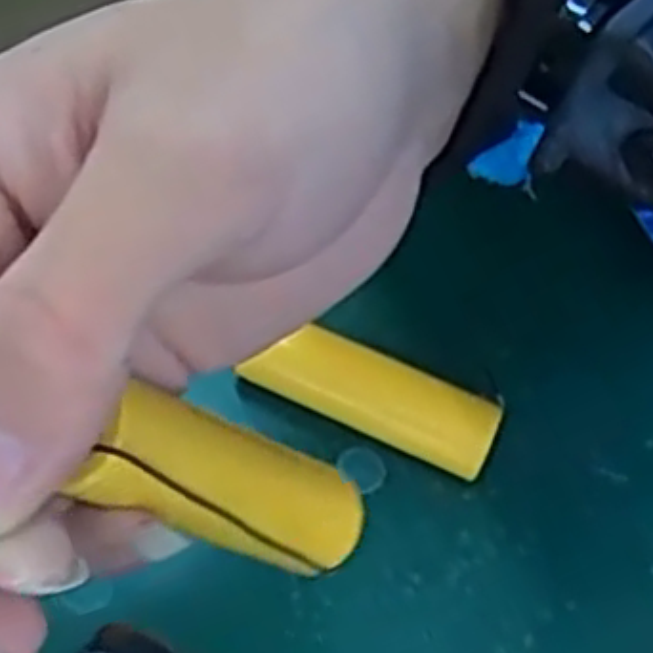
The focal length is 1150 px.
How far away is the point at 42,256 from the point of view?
0.141 metres

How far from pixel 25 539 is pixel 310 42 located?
0.078 m

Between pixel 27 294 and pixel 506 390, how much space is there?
20.9 cm

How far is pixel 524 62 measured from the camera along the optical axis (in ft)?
0.713

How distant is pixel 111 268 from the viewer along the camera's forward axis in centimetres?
14.1

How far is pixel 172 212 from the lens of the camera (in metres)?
0.143

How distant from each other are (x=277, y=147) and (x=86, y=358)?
0.037 meters

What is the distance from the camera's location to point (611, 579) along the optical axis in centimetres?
31.8

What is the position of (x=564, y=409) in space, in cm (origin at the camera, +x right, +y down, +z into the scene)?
(6.5, 2.2, 33.3)

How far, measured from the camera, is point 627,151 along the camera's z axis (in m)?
0.202

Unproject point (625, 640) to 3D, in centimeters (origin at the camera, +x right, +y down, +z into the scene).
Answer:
(7.4, 7.8, 31.2)

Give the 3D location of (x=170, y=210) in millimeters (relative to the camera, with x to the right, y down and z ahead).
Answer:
(-20, -15, 143)

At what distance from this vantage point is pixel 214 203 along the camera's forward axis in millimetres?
146

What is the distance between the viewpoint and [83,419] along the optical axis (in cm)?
14.4

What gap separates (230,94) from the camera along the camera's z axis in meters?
0.150
